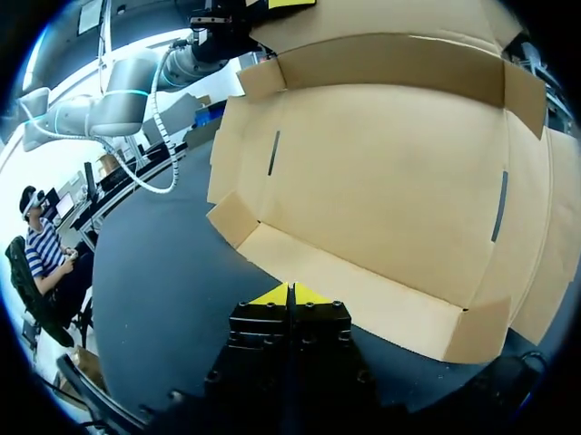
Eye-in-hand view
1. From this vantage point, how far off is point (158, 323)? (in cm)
11.1cm
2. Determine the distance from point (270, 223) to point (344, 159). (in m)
0.090m
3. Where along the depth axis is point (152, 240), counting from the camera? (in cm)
20.6cm
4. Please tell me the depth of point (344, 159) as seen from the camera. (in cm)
13.2cm
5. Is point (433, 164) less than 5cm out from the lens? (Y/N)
N
